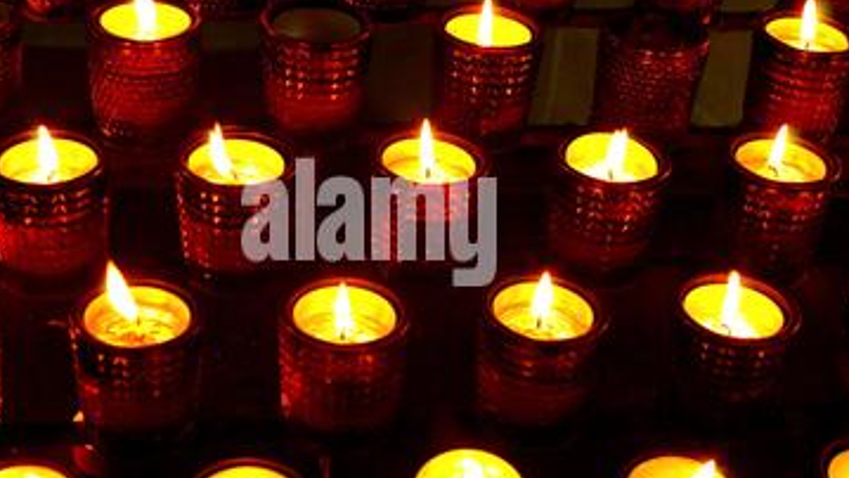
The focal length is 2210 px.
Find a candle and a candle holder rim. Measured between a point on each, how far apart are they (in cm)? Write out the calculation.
Candle: pixel (135, 365), depth ~ 91.4 cm
Candle holder rim: pixel (235, 462), depth ~ 91.4 cm
Offset in the image plane ~ 5.7 cm
Depth offset = 91.4 - 91.4 = 0.0 cm
Total distance = sqrt(offset in the image plane**2 + depth offset**2) = sqrt(5.7**2 + 0.0**2) = 5.7 cm
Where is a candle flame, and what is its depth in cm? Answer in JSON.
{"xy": [426, 150], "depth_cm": 101.7}
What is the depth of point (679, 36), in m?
1.10
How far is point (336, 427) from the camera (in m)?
0.95
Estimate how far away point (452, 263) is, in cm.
101.2
